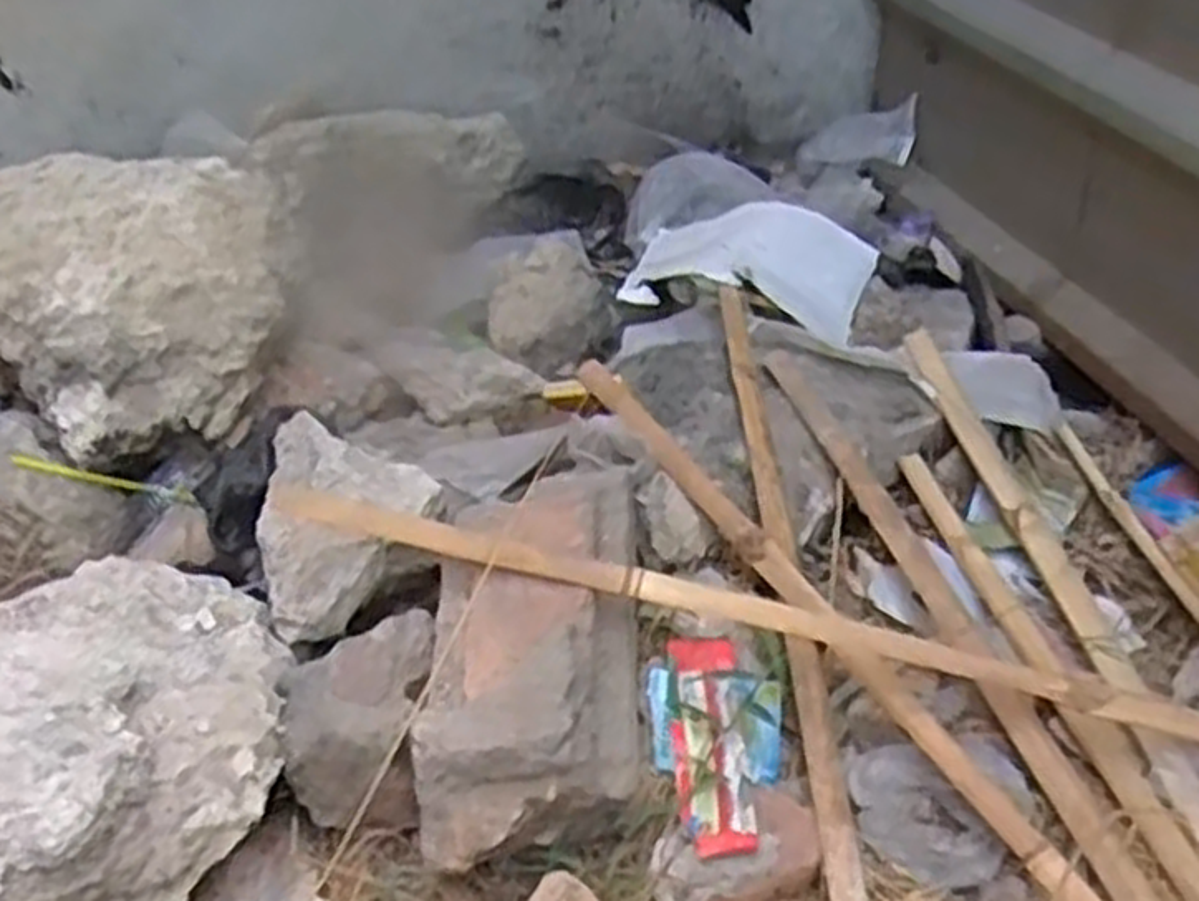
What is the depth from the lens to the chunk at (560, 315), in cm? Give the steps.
Edges: (584, 252), (507, 358)
True span across the view ~ 14.3 cm
Span in pixels = sqrt((584 - 507)**2 + (358 - 252)**2) = 131 px
Focal length ~ 1220 px
Distance from the camera = focal length * true span / span in pixels = 1220 * 14.3 / 131 = 133.2 cm
